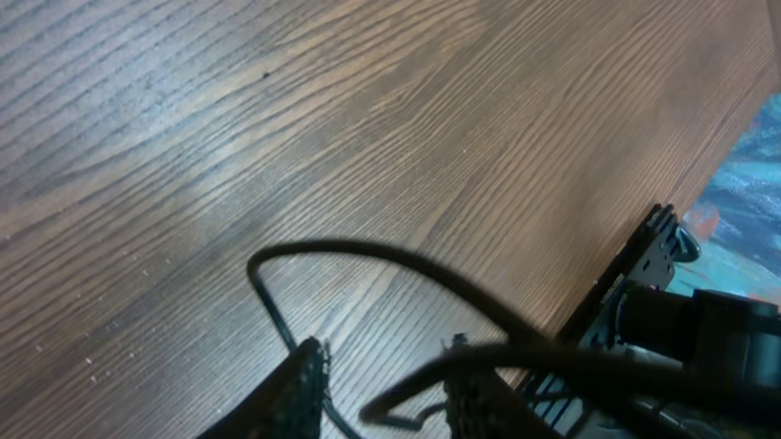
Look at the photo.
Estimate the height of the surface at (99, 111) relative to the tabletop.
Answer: roughly 0.0 centimeters
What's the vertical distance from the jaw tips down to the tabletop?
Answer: roughly 17.9 centimeters
